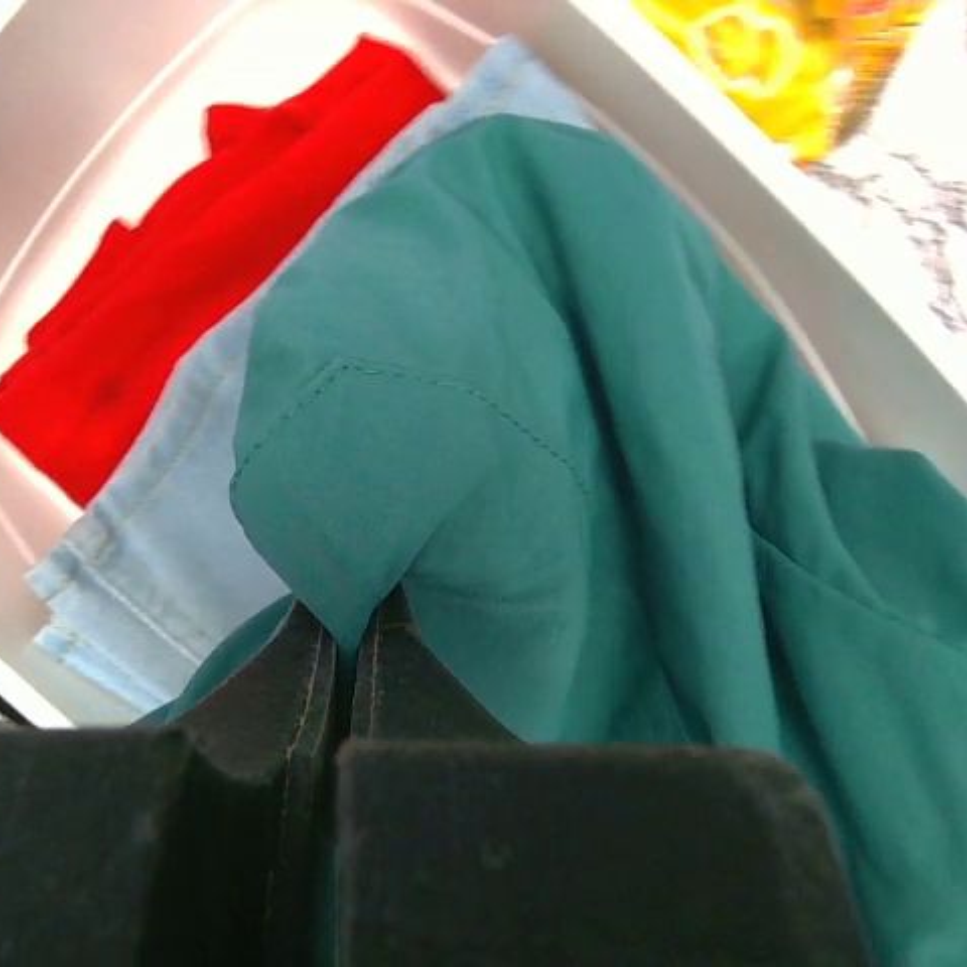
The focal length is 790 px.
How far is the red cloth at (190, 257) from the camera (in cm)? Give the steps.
True span ≈ 19.8 cm
Edge pixels: (22, 451), (378, 43)
Apparent span = √((378 − 22)² + (451 − 43)²) = 541 px
Depth = focal length × true span / apparent span = 790 × 19.8 / 541 = 28.9 cm
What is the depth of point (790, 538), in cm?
18.7
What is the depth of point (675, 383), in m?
0.167
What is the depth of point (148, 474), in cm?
25.1
